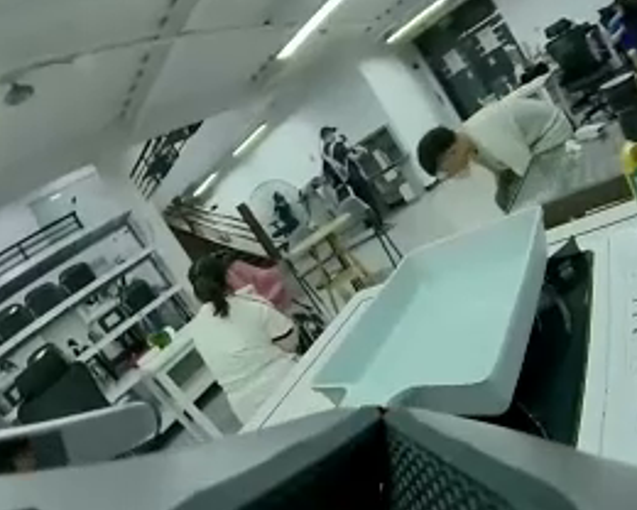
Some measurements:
> Which one is deeper in the image, pixel [300, 123] or pixel [172, 104]?
pixel [300, 123]
> Measure pixel [172, 104] to pixel [547, 199], straight line. Give it in feet. Just the number.
14.4
> Which one is deeper in the image, pixel [300, 18] or pixel [241, 342]?
pixel [300, 18]
> Which is farther away in this picture, pixel [586, 256] or pixel [91, 91]?
pixel [91, 91]
> What's the distance to pixel [547, 199] from the camera position? Give it in feet. Just the number.
3.2
> What distance is there between pixel [300, 18] and pixel [586, 256]? Give it in feet. Just the number.
15.4
